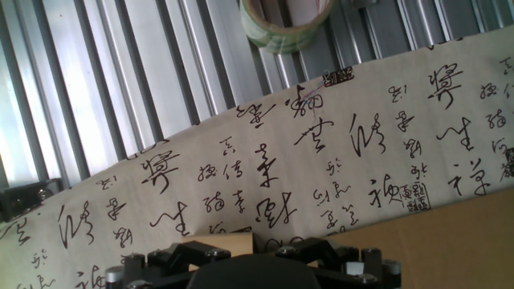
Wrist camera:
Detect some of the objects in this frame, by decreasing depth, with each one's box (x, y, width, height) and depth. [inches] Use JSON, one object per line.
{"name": "brown cardboard box", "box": [330, 189, 184, 100], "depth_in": 14.7}
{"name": "clear tape roll", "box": [240, 0, 94, 54], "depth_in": 13.2}
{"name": "black plastic part", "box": [0, 178, 63, 44], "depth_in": 12.9}
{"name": "brown cardboard box", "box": [182, 233, 71, 24], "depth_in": 12.2}

